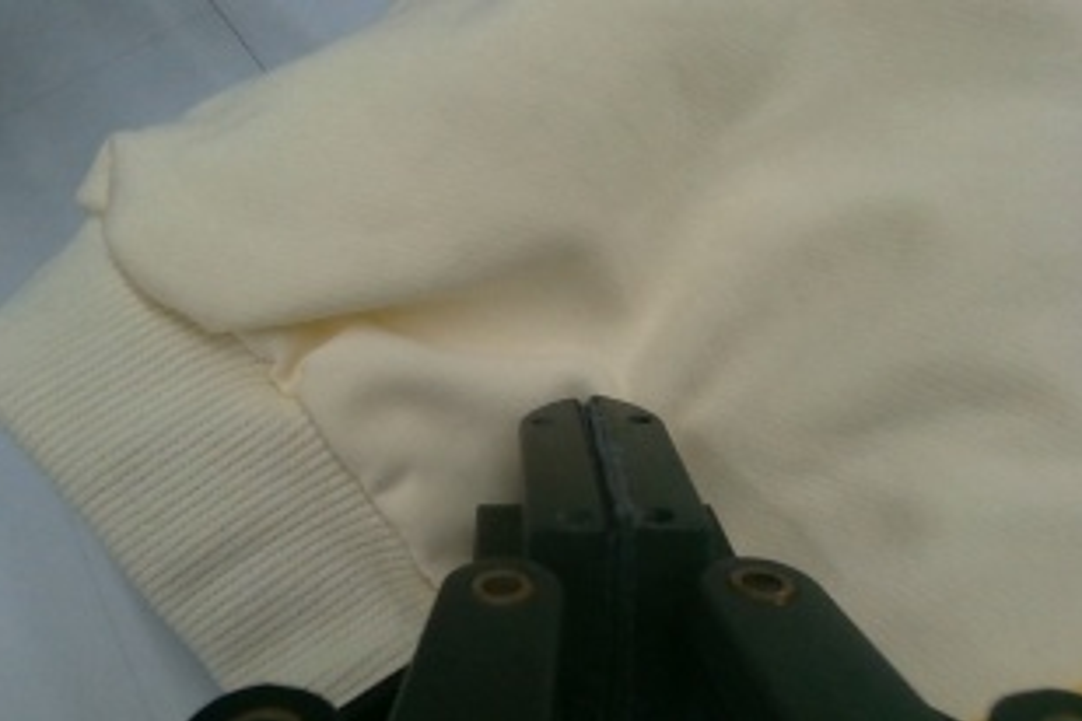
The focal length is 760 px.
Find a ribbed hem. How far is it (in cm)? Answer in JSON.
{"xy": [176, 509], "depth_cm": 11.2}
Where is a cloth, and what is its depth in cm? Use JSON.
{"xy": [824, 264], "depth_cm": 14.3}
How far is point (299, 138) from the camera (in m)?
0.137
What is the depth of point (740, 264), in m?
0.146
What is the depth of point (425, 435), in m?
0.126
